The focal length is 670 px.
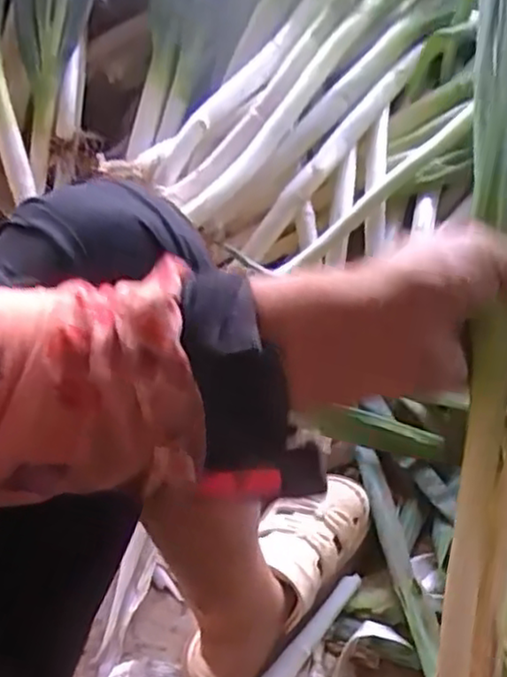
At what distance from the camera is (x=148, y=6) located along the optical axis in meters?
0.987

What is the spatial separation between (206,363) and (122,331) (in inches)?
1.34

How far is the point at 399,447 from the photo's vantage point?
0.703 meters

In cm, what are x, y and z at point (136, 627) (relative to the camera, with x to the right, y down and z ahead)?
(-11.9, 29.9, 66.8)

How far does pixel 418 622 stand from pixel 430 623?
2.6 centimetres

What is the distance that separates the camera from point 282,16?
0.912 metres

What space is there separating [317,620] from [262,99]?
1.892 feet

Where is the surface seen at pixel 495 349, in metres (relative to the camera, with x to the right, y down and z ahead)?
(0.118, 0.007, 0.319)

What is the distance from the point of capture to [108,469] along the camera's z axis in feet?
0.928

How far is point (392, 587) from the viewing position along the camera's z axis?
63.5 centimetres

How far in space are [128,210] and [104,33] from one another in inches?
27.88

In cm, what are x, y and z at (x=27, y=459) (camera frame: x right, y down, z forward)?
(-8.7, 5.1, 27.6)

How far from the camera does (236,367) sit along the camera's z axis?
0.274 m

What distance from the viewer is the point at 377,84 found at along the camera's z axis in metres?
0.822

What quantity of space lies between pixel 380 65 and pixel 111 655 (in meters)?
0.710

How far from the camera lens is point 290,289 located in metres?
0.294

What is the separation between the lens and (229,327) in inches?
10.92
